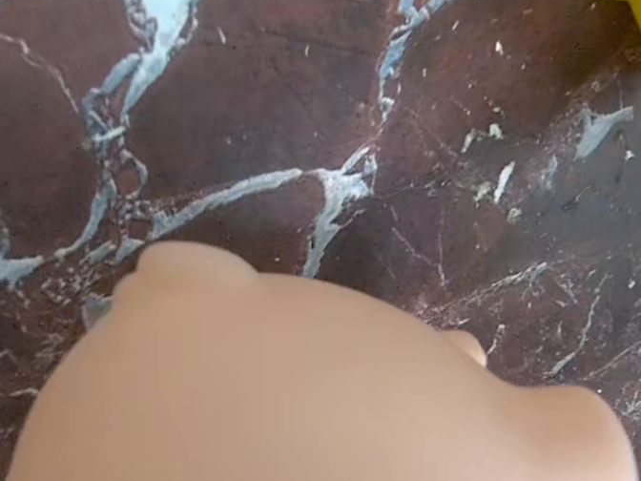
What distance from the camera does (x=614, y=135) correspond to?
0.226m

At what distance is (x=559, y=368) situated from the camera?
0.231 meters

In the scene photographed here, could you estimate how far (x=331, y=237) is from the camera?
7.19 inches

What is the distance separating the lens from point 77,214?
14.9 cm

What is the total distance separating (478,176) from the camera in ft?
0.667

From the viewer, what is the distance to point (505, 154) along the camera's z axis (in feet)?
0.678

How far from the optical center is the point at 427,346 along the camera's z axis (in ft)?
0.341

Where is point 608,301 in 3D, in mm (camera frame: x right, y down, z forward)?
(98, 22, 237)

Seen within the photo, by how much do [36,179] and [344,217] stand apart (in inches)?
3.23

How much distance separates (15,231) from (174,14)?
6.0cm

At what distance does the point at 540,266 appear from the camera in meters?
0.220

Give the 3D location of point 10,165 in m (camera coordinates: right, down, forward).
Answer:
(-0.071, -0.015, 0.141)

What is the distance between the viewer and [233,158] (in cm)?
16.6

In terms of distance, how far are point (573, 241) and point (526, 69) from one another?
0.184 feet

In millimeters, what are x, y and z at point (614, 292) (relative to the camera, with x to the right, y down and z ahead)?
(101, 19, 237)
